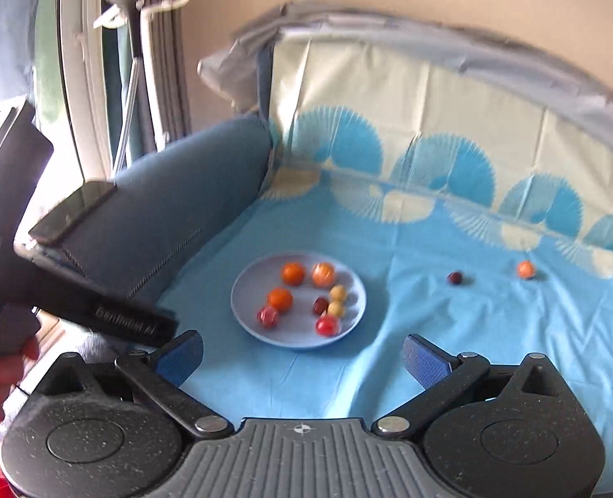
Out of the black phone at pixel (x=71, y=213) and the blue sofa armrest at pixel (x=182, y=200), the one further from the camera is the blue sofa armrest.
In the comparison between the point at (x=156, y=140) and the pale blue plate at pixel (x=248, y=312), the closer to the camera is the pale blue plate at pixel (x=248, y=312).
Of the two, the point at (x=399, y=221) and the point at (x=147, y=238), the farther is the point at (x=399, y=221).
